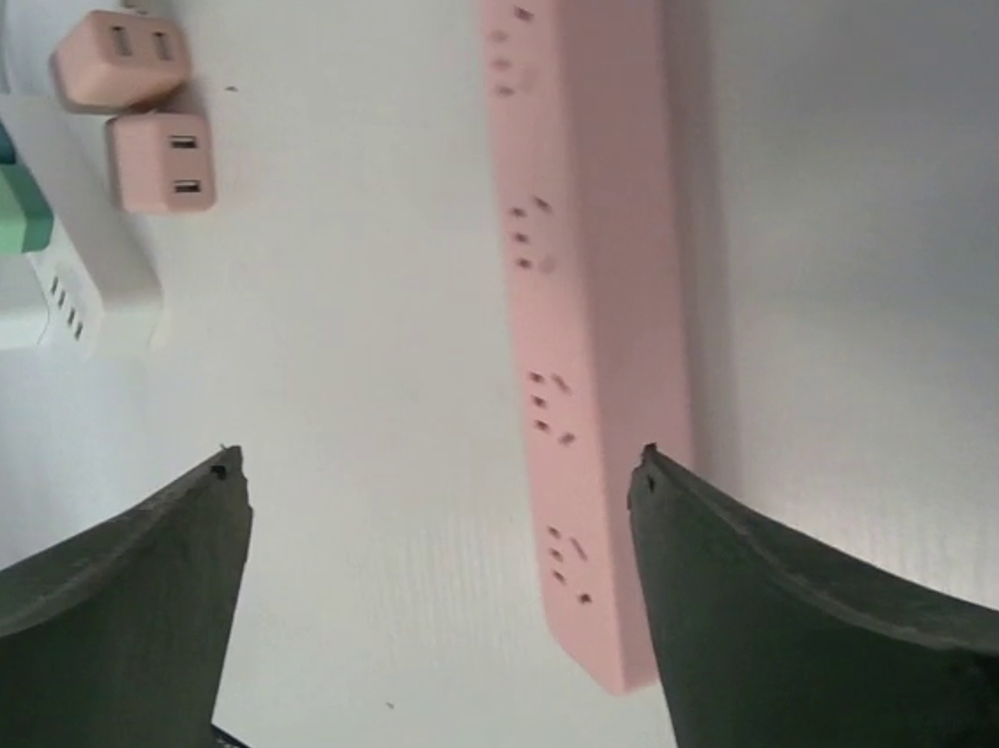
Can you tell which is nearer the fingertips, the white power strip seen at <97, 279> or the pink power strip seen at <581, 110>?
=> the pink power strip
